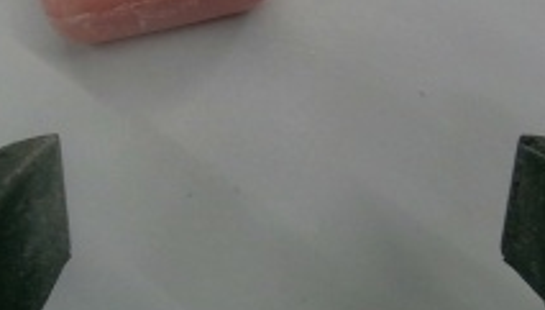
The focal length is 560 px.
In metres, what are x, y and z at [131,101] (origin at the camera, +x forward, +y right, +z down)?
(0.128, -0.033, -0.013)

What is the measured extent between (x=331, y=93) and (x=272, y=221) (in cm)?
3.4

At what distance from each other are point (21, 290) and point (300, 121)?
74mm

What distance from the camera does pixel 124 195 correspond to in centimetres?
12.2

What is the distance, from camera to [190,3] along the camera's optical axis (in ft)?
0.40

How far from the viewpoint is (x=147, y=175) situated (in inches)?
4.89

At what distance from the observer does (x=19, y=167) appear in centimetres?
7.9

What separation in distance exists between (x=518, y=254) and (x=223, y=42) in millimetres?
80

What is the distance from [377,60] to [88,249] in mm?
81

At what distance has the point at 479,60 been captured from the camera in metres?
0.14

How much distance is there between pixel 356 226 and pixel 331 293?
0.052ft

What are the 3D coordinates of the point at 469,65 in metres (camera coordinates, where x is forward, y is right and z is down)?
(0.141, 0.049, -0.022)

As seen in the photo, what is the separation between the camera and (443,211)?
13.0cm

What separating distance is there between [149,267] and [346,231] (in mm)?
44

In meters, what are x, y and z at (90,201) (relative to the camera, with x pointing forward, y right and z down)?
(0.121, -0.040, 0.010)

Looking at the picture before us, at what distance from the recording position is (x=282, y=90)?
0.437 ft

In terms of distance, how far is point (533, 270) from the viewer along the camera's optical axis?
9.0cm

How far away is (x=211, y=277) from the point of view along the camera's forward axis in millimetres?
120
